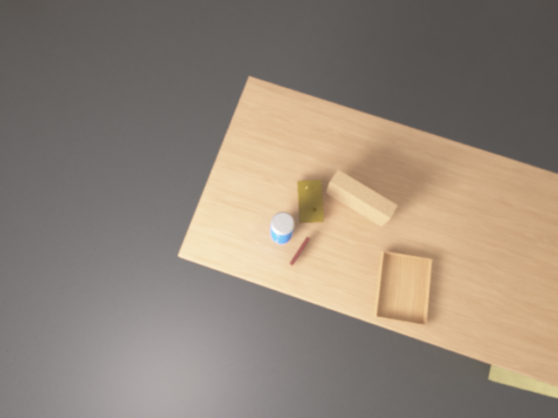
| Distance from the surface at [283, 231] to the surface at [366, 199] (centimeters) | 21.6 centimetres |
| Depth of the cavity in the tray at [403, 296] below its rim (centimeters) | 2.0 centimetres |
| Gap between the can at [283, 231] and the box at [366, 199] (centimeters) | 12.9 centimetres |
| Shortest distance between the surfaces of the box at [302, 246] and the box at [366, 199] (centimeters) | 12.8 centimetres |
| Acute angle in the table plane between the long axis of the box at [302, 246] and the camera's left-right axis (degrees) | 57° |
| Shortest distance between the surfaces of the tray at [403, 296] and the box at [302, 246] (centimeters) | 18.0 centimetres |
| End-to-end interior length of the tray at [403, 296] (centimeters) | 15.6 centimetres |
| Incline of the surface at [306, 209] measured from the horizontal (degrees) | 0° |
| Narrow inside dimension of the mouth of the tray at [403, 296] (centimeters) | 11.7 centimetres |
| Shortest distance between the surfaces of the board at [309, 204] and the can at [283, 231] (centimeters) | 2.6 centimetres |
